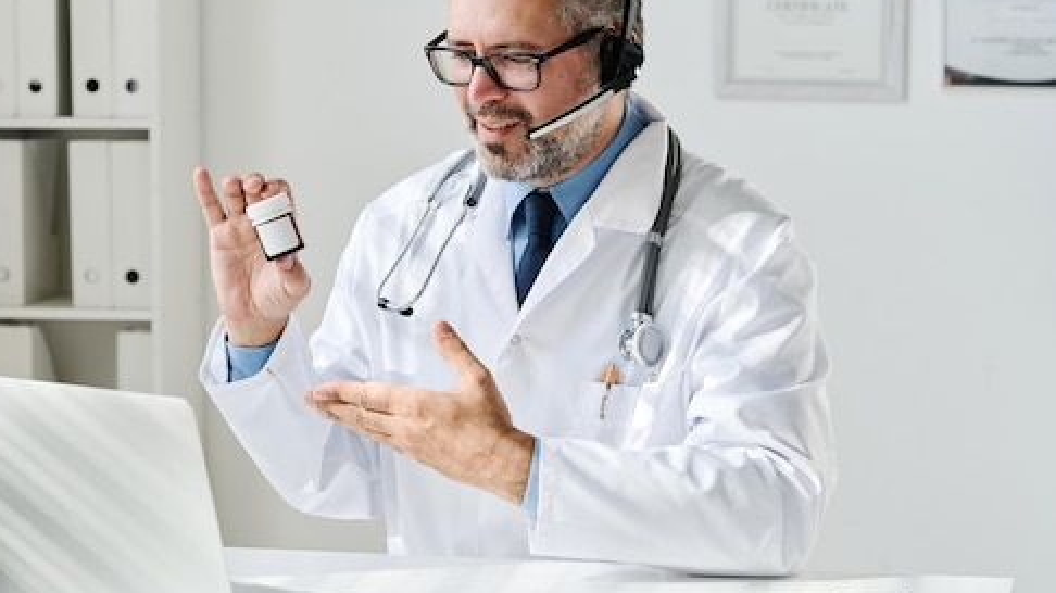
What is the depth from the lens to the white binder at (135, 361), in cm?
378.5
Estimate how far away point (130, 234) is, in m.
3.779
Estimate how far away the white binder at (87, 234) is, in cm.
378.7
